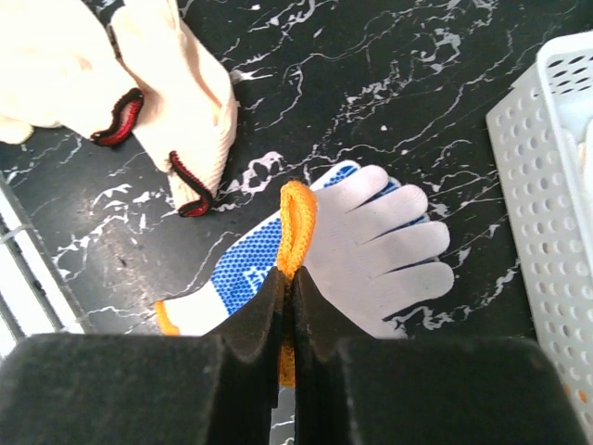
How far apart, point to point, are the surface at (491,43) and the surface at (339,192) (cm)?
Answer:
19.7
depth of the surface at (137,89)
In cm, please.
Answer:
27.0
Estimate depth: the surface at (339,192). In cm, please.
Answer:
28.6
